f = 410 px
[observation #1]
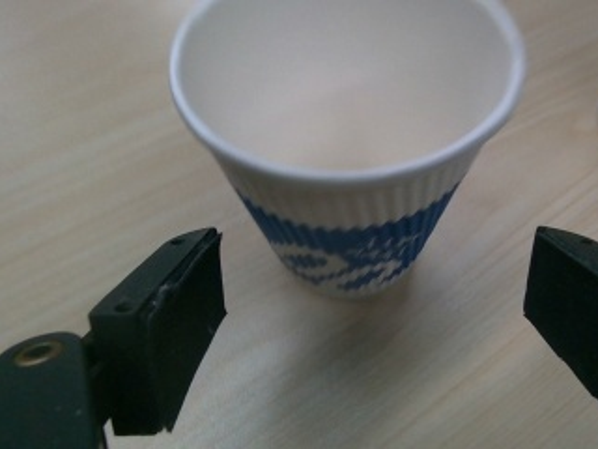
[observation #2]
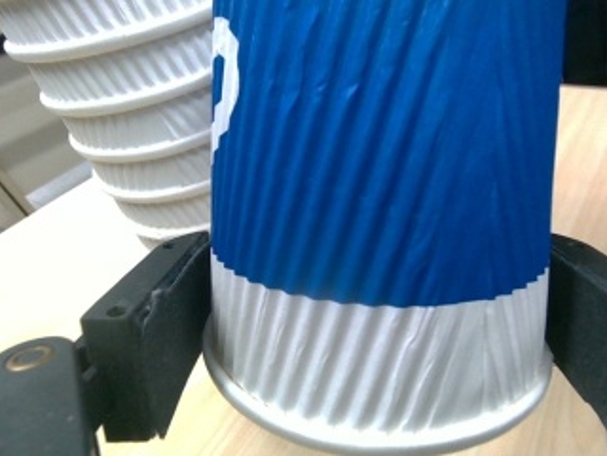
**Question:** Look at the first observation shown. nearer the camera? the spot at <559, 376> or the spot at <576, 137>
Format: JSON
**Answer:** {"value": "spot at <559, 376>"}

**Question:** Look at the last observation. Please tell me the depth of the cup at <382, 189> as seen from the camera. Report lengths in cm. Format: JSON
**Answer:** {"value_cm": 5.5}

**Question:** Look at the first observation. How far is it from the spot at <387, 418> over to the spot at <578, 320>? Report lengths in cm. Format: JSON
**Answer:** {"value_cm": 7.7}

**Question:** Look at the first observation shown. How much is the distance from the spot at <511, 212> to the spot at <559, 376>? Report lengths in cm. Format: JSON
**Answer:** {"value_cm": 6.5}

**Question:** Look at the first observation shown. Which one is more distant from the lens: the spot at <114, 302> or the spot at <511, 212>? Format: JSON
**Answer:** {"value": "spot at <511, 212>"}

